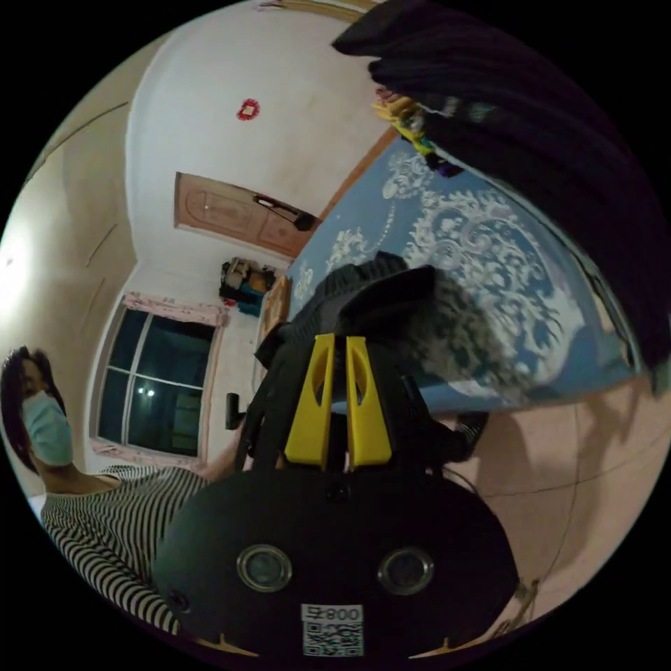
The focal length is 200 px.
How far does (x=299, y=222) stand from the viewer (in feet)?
8.440

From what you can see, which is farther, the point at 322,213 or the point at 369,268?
the point at 322,213

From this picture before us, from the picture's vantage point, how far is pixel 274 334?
1030 mm

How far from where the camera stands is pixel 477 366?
0.255 metres

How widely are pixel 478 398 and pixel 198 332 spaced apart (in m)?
4.350

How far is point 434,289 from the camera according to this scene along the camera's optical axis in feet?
1.173

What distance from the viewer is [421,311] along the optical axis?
362 millimetres

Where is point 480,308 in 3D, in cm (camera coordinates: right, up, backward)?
(23.7, 4.6, -26.9)

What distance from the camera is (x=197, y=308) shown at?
3261 mm

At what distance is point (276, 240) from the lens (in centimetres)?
304.8

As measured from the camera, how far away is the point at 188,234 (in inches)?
104.16

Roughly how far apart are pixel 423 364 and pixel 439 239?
0.894ft

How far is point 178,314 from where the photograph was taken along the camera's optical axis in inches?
123.24

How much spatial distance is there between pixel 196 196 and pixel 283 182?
58.45 inches

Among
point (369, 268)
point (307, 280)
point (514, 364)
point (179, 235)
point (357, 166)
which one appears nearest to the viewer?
point (514, 364)

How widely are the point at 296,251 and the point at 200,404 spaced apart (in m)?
3.349

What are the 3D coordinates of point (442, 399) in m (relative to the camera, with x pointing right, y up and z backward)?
(0.186, -0.110, -0.302)

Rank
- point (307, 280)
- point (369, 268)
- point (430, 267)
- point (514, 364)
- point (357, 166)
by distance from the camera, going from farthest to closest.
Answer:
point (357, 166) > point (307, 280) > point (369, 268) > point (430, 267) > point (514, 364)

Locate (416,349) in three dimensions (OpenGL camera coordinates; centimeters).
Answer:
(15.5, -2.6, -35.9)

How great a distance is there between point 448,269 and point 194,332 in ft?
14.160

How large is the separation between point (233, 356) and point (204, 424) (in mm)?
1393

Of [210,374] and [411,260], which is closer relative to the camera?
[411,260]

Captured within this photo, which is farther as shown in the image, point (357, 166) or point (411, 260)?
point (357, 166)
